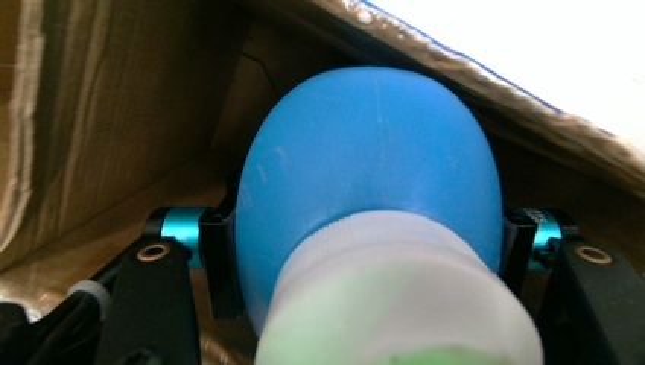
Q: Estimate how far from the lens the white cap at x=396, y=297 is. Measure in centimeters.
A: 5.6 centimeters
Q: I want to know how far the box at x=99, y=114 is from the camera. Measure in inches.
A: 3.9 inches
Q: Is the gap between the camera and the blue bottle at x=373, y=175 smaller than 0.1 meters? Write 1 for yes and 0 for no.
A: 1
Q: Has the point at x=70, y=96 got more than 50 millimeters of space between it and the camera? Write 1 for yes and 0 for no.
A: 1
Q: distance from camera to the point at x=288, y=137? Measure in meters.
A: 0.091 meters
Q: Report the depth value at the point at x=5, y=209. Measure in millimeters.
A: 81 millimeters
